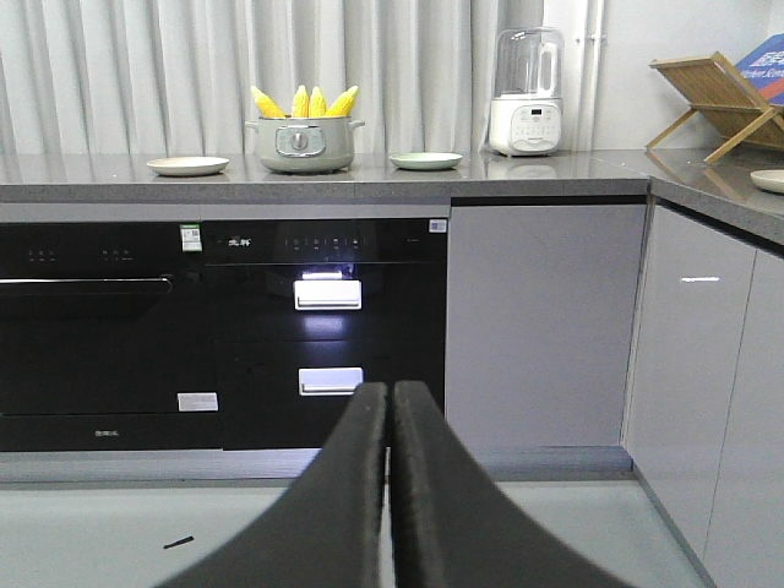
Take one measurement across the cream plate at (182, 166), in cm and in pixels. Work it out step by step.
Physical size ≈ 17.2 cm
Endpoints: (150, 166), (224, 166)
Size in pixels = 224 - 150 = 74 px
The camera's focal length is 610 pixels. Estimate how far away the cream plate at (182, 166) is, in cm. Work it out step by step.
Distance from the camera = focal length * physical size / size in pixels = 610 * 17.2 / 74 = 141.8 cm
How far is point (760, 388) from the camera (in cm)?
98.6
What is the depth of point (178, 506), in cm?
154.6
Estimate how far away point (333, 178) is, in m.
1.441
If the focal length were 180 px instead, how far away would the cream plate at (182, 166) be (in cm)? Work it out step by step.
Distance from the camera = focal length * physical size / size in pixels = 180 * 17.2 / 74 = 41.8 cm
